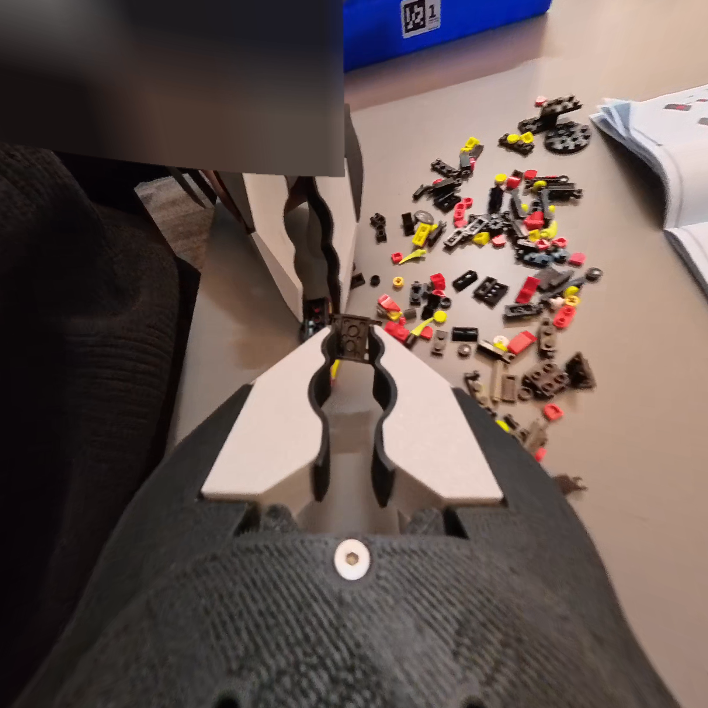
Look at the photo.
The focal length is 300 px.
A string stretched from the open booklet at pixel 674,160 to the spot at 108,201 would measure 17.9 inches.
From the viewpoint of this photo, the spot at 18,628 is 5.7 inches away.
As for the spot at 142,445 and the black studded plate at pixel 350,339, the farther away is the spot at 142,445.
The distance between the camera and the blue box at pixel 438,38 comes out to 13.1 inches.
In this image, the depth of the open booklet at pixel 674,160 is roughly 7.3 inches.
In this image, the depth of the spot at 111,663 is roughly 1.6 inches.
